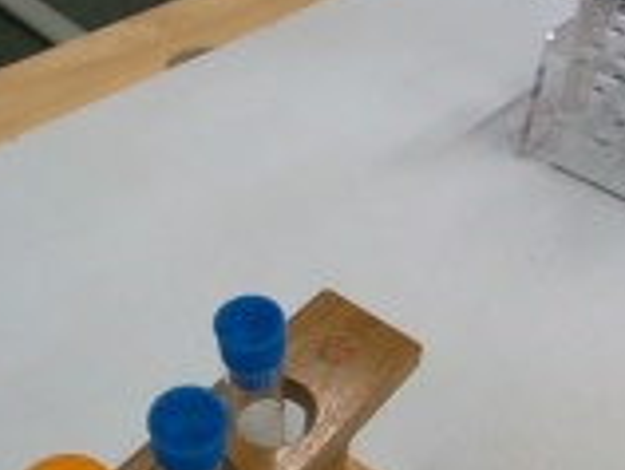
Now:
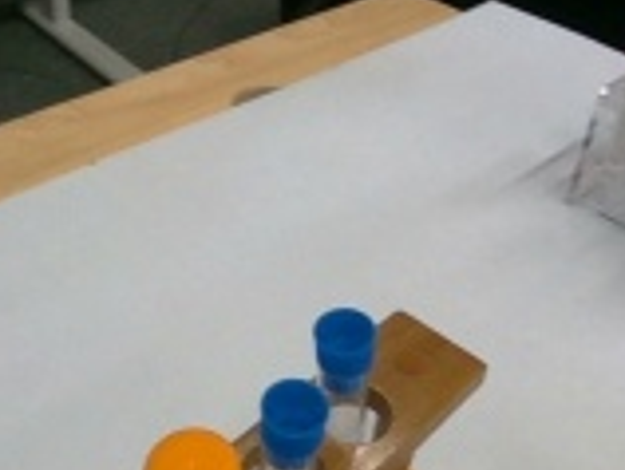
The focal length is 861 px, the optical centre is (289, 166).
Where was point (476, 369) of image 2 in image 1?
[411, 350]
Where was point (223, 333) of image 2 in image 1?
[152, 316]
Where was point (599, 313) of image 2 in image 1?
[552, 272]
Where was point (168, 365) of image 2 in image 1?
[92, 354]
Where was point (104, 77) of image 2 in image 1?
[51, 43]
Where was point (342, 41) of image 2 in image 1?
out of view
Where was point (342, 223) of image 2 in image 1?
[280, 189]
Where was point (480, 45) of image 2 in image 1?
out of view
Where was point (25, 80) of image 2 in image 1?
out of view
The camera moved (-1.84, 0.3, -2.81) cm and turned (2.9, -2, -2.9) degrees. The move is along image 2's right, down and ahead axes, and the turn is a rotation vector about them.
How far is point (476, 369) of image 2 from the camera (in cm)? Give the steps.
Match in image 1: (411, 350)
Lens distortion: small
With the camera's turn undone = (411, 350) rotated by (-2.9, 2, 2.9) degrees = (433, 404)
Shift in x = 433 - 476 = -43 px
Pixels from centre = 433 - 289 = 144 px
Depth = (focal length * move right - pixels from centre * move ahead) / shift = (861 * (-1.84) - 144 * (-2.81)) / (-43) = (-1584.24 - (-404.64)) / (-43) = -1179.6 / (-43) = 27.4 cm
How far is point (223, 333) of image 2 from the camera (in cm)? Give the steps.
Match in image 1: (152, 316)
Lens distortion: small
With the camera's turn undone = (152, 316) rotated by (-2.9, 2, 2.9) degrees = (173, 354)
Shift in x = 173 - 223 = -50 px
Pixels from centre = 173 - 289 = -116 px
Depth = (focal length * move right - pixels from centre * move ahead) / shift = (861 * (-1.84) - (-116) * (-2.81)) / (-50) = (-1584.24 - 325.96) / (-50) = -1910.2 / (-50) = 38.2 cm
